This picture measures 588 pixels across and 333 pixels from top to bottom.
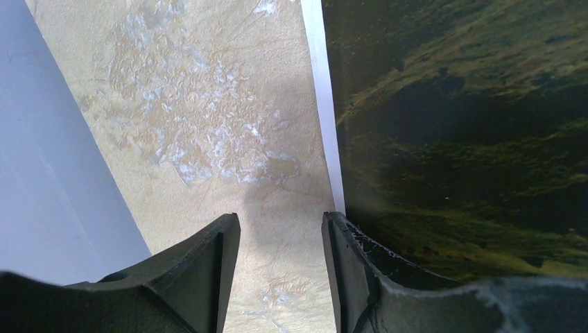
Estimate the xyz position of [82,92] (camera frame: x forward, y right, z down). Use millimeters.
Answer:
(169, -124, -44)

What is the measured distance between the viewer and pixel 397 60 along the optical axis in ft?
0.388

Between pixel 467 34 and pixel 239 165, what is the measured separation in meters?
0.115

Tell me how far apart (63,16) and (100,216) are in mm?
122

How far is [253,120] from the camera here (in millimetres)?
145

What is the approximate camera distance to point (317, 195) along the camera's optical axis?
14.9 centimetres

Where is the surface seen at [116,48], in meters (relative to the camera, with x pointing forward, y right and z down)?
(0.153, -0.094, -0.062)

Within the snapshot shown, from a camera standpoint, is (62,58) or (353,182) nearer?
(353,182)

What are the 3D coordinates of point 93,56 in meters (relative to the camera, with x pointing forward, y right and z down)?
(0.158, -0.110, -0.061)

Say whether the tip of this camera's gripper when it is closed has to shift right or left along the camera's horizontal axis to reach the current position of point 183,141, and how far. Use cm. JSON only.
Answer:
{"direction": "left", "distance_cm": 5.4}

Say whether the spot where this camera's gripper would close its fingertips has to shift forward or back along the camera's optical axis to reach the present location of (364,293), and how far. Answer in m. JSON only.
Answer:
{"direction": "back", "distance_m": 0.069}

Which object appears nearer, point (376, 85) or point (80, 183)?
point (376, 85)

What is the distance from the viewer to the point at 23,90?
0.181 metres

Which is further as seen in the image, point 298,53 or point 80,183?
point 80,183

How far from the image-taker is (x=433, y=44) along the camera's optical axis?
113 mm

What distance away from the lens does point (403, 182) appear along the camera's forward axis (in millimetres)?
133

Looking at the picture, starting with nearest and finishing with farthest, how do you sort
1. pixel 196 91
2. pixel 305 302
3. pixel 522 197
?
pixel 522 197 → pixel 196 91 → pixel 305 302

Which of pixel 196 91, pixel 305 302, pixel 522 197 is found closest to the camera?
pixel 522 197

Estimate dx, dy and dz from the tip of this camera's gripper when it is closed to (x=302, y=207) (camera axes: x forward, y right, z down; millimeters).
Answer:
(6, 10, -6)

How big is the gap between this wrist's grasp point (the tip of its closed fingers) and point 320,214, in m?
0.019

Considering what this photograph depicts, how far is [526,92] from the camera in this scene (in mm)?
109

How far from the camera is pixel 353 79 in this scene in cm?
12.5

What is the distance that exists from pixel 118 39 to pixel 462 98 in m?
0.165

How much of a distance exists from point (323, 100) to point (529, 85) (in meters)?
0.077

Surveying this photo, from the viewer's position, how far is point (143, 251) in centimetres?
20.0

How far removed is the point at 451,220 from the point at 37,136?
24.7 centimetres

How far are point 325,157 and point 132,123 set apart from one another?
111 mm
